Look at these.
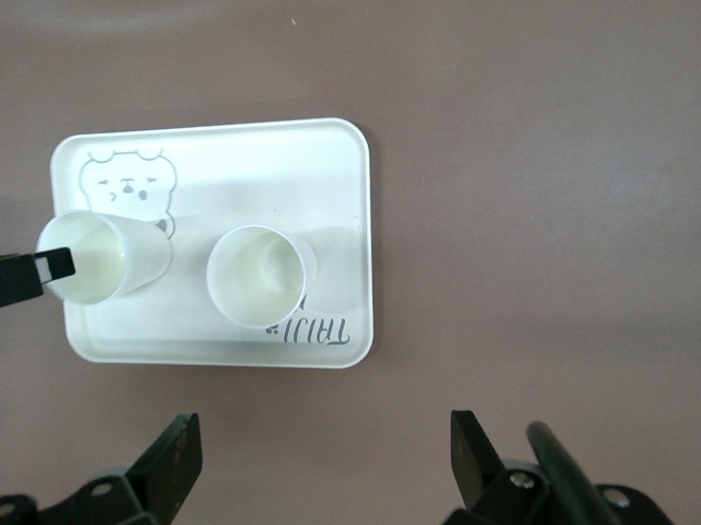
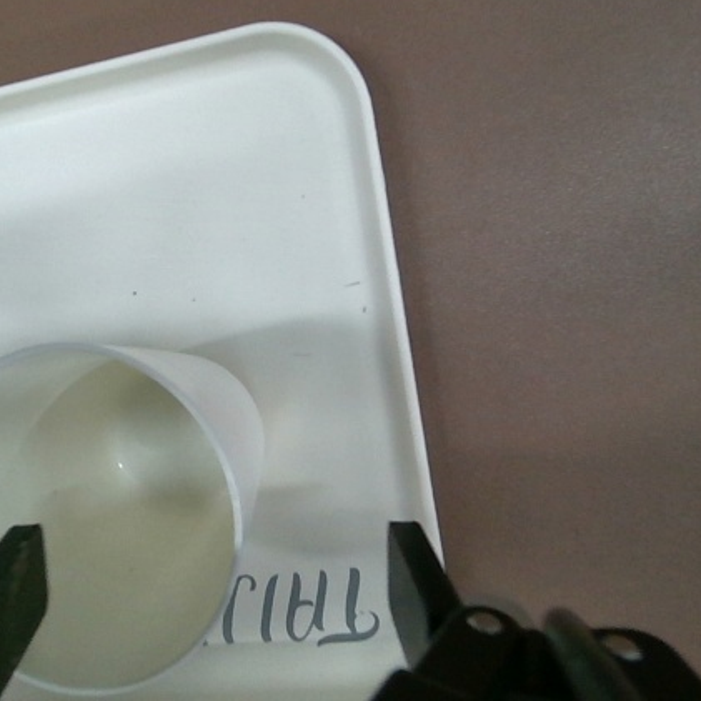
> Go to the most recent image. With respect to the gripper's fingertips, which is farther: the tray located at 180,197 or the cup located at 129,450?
The tray
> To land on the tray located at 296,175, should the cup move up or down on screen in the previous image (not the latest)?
Up
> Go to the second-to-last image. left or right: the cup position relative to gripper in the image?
Left
